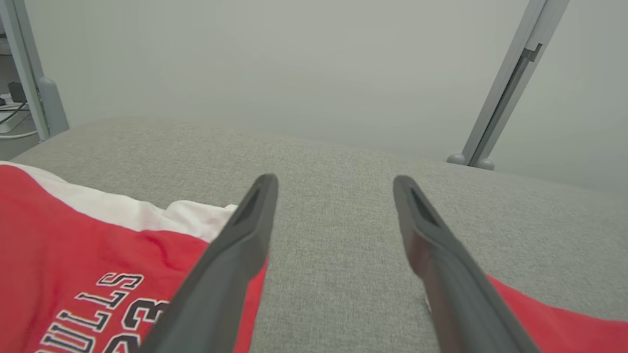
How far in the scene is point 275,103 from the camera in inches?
26.39

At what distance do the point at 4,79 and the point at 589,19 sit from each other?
183.2 centimetres

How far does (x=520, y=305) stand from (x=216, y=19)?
2.109 feet

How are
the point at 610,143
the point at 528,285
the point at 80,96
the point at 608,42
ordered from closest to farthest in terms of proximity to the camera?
the point at 528,285 → the point at 608,42 → the point at 610,143 → the point at 80,96

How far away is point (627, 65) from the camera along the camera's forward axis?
0.51 meters

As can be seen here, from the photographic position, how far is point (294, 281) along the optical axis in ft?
0.69

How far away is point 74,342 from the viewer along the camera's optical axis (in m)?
0.16

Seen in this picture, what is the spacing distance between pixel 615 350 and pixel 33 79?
107.8cm

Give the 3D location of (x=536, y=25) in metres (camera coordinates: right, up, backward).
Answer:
(0.412, 0.281, -0.510)

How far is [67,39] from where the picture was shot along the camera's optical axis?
0.66 meters

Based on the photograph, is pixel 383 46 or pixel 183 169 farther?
pixel 383 46

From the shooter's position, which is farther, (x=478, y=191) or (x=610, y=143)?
(x=610, y=143)

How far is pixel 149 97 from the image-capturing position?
2.323ft

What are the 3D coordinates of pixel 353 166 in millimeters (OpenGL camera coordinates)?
(45, 11, -348)

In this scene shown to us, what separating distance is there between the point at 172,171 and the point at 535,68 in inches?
25.60

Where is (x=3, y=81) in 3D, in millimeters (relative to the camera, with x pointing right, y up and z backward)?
(-1166, 357, -1188)

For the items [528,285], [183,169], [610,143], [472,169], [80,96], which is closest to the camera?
[528,285]

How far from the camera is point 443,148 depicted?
67.0 cm

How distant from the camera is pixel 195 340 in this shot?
2.44 inches

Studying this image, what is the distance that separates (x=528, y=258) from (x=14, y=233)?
1.218 ft

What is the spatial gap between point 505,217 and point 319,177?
194 mm

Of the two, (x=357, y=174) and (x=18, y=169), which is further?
(x=357, y=174)

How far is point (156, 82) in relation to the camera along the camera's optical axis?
68.4 cm
